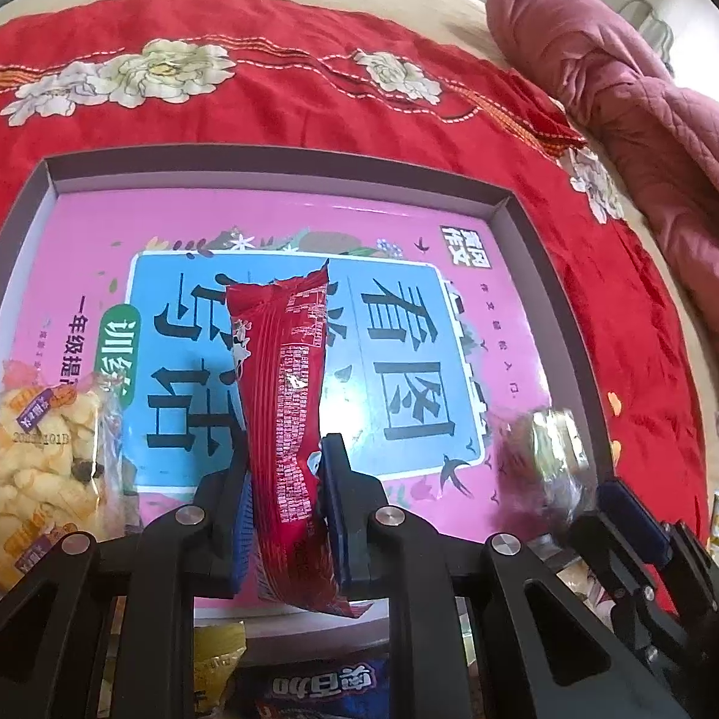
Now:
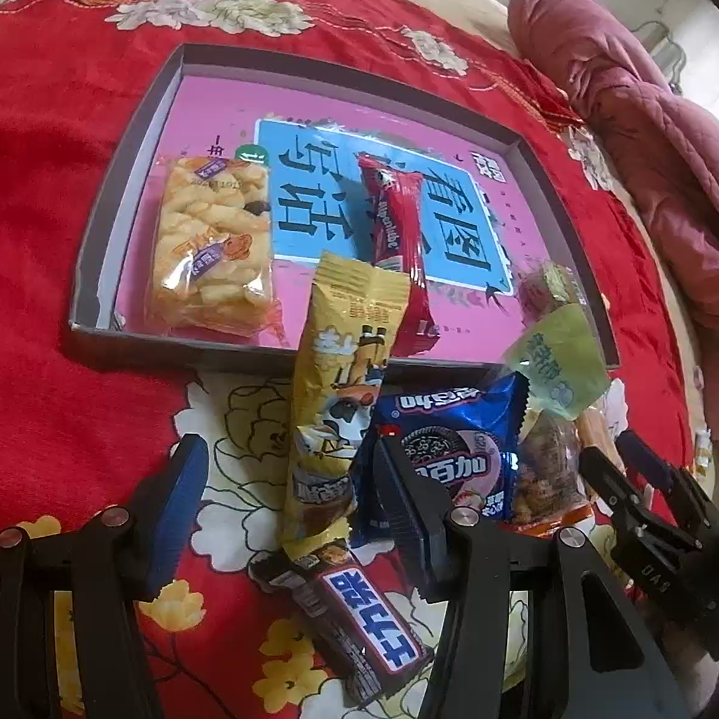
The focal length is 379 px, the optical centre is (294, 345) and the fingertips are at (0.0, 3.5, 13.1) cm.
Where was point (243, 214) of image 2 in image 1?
[68, 488]
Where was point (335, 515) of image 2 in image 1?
out of view
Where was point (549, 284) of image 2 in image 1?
[537, 457]
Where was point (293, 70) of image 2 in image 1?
[184, 164]
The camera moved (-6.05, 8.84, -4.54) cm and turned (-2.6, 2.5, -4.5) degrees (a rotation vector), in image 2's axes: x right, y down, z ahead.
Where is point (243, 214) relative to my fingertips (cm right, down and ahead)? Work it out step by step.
Match in image 1: (68, 488)
Lens distortion: too large to triangulate
Depth by eye ~ 14.5 cm
Right of the camera ~ -2.0 cm
Down from the camera ~ -5.3 cm
From the fingertips = (right, down, depth) - fingertips = (-2.0, -5.3, 14.5) - (0.0, 3.5, 13.1) = (-2.0, -8.8, 1.4) cm
Between the fingers? no
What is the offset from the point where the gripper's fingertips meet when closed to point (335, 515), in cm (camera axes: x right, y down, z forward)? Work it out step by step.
Match in image 1: out of view, so can't triangulate
Depth by eye ~ 12.9 cm
Right of the camera ~ 1.5 cm
Down from the camera ~ 6.2 cm
From the fingertips = (right, down, depth) - fingertips = (1.5, 6.2, 12.9) - (0.0, 3.5, 13.1) = (1.5, 2.7, -0.2) cm
Between the fingers? no
